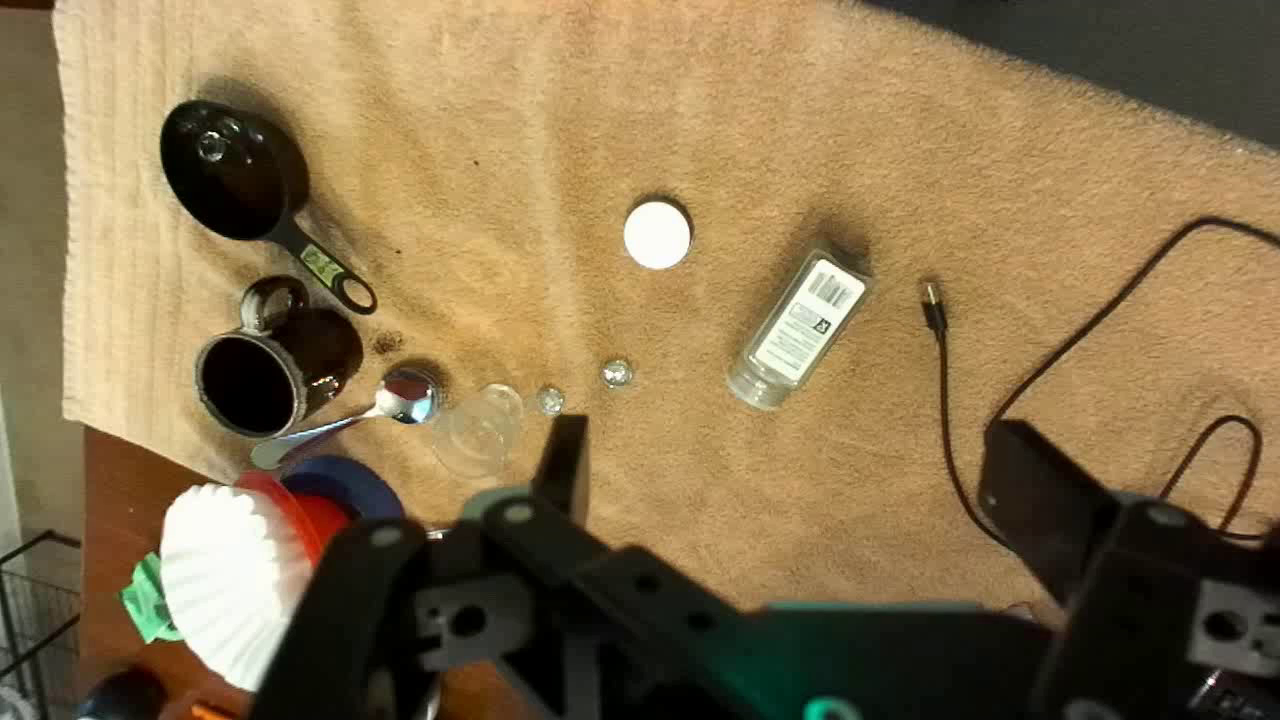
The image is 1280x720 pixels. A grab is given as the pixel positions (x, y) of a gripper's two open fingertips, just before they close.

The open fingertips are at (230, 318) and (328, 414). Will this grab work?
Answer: Yes

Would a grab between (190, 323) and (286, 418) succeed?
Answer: No

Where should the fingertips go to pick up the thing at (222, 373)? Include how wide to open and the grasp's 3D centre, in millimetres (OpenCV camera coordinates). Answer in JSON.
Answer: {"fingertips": [[225, 326], [334, 404]], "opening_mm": 90, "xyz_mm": [-249, 2, 500]}

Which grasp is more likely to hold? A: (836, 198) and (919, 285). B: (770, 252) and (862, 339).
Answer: B

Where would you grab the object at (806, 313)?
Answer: [[754, 297], [838, 350]]

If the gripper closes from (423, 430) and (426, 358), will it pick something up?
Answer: Yes

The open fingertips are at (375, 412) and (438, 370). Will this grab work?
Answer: No

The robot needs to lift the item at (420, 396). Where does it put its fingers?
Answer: [[401, 441], [420, 342]]

